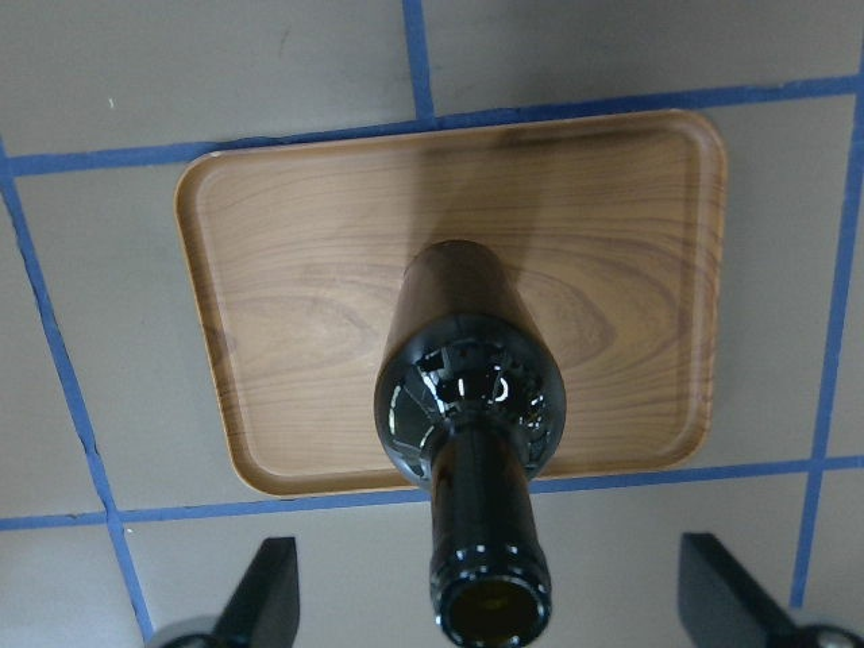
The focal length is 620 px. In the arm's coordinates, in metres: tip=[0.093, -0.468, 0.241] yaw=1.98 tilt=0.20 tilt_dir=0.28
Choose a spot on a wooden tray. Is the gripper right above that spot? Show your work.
Wooden tray: pixel (601, 209)
Spot straight below the gripper: (482, 528)
Gap right in the picture: about 0.081 m
Gap up in the picture: about 0.056 m
Picture right, in the arm's axes = (cos(yaw), sin(yaw)) = (cos(1.98), sin(1.98)) = (-0.398, 0.917)
Picture up, in the arm's axes = (-sin(yaw), cos(yaw)) = (-0.917, -0.398)
Move = gap right * picture right + gap up * picture up = 0.081 * (-0.398, 0.917) + 0.056 * (-0.917, -0.398) = (-0.084, 0.052) m
Target = tip + move = (0.093, -0.468) + (-0.084, 0.052) = (0.009, -0.416) m
Distance to move = sqrt((-0.084)^2 + 0.052^2) = 0.099 m
Lined up (within 0.02 m)? 0.099 >= 0.02, so no
